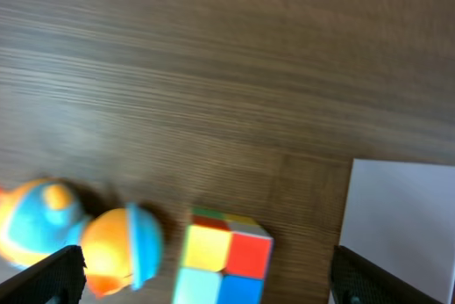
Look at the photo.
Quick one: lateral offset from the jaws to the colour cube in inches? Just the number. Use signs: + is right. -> 0.5
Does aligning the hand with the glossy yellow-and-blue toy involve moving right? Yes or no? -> No
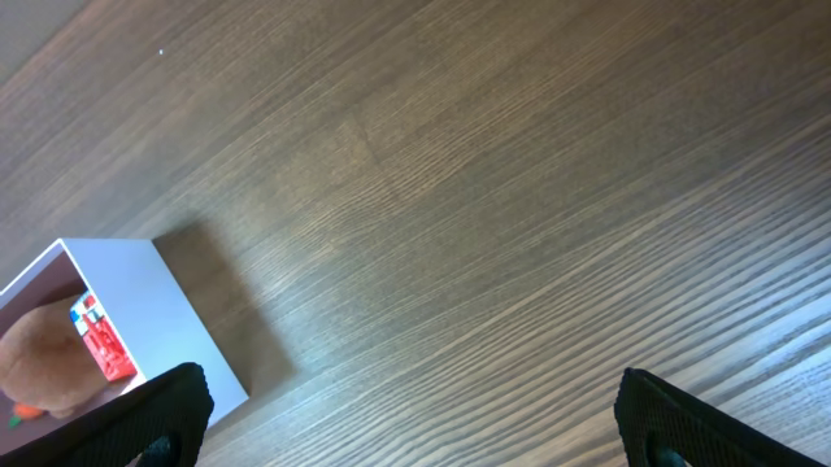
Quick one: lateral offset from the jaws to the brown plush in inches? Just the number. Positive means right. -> -12.1
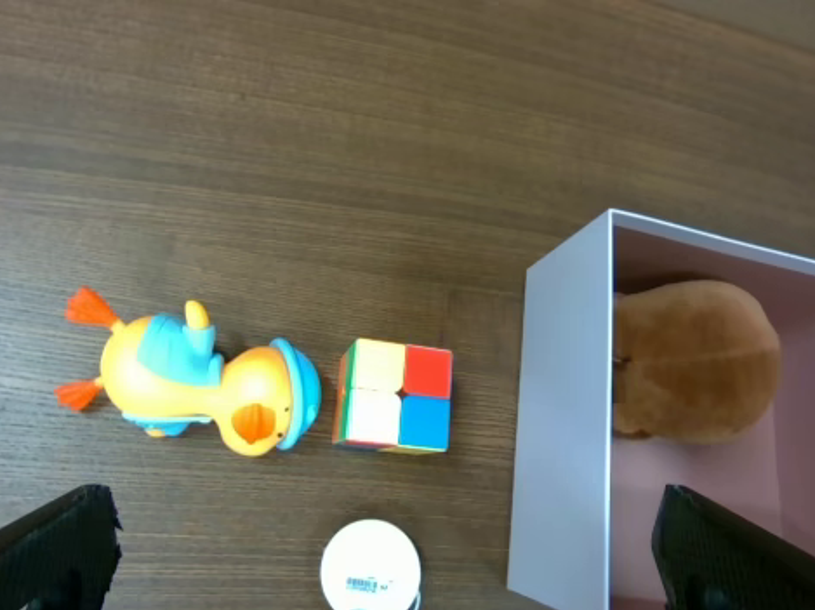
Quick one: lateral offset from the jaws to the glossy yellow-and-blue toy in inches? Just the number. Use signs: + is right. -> -3.8
